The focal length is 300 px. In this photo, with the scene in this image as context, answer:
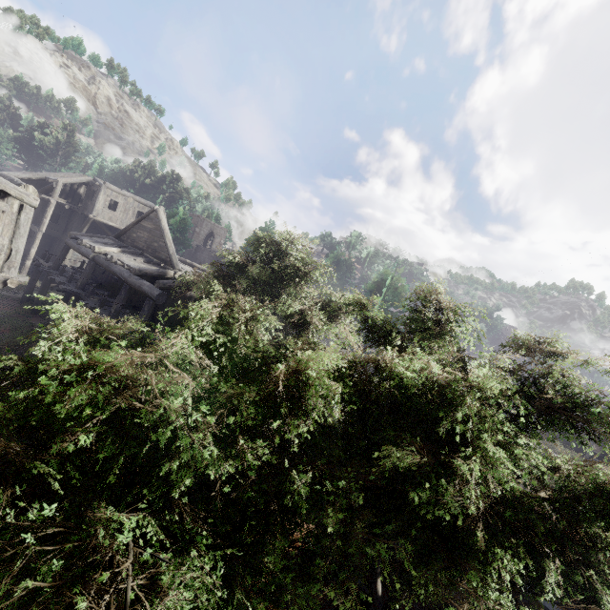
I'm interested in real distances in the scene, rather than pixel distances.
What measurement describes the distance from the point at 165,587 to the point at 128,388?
75.2 inches

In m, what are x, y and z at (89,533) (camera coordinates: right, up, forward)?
(-2.06, -2.18, 2.91)

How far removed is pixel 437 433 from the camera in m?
4.49

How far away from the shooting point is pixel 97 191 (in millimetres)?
26062

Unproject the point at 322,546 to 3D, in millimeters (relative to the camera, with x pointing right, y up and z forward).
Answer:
(232, -3181, 4016)

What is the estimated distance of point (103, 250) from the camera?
1752cm

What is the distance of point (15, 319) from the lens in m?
18.4

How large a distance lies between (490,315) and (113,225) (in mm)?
82502

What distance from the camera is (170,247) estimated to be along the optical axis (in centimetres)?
1786

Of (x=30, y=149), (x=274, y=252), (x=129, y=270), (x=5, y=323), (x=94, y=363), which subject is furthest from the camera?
(x=30, y=149)

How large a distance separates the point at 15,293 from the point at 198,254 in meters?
28.0

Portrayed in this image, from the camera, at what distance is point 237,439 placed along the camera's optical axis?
317 centimetres

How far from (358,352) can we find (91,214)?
29.2 metres

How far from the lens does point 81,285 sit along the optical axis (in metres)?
17.2

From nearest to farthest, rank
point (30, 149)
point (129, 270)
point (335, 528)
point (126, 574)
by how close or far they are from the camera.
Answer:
point (126, 574) < point (335, 528) < point (129, 270) < point (30, 149)

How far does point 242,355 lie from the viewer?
227 inches

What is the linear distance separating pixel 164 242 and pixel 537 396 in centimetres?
1863

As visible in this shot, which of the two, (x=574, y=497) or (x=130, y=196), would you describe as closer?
(x=574, y=497)

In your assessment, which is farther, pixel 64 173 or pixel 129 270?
pixel 64 173

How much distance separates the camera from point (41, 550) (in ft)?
9.25

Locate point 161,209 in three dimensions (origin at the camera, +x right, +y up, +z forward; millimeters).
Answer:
(-9164, 6119, 19484)

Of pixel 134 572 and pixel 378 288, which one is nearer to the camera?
pixel 134 572

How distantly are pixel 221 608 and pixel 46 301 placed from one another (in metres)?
26.6
